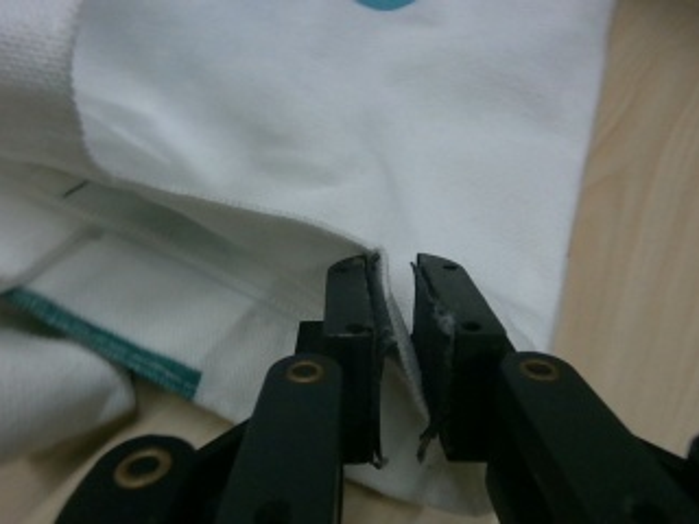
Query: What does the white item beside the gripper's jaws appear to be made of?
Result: The white item appears to be made of fabric.
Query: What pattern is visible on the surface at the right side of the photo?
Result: The surface displays a light wood-grain pattern.
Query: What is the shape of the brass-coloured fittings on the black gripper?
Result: The brass-coloured fittings are ring-shaped.
Query: Given the spot at (x=291, y=278) and the spot @ (x=328, y=121), return the one closer to the camera. Use a full sentence.
Result: Comparing the spot at (x=291, y=278) with the spot @ (x=328, y=121), the nearer to the camera is the spot at (x=291, y=278).
